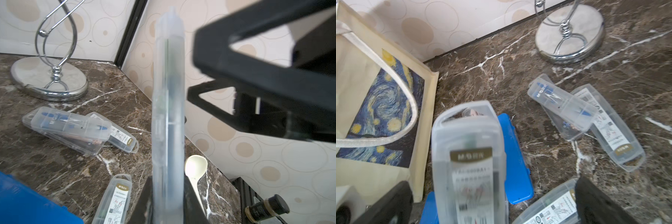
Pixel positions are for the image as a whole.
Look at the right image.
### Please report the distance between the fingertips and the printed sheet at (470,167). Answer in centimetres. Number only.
1.7

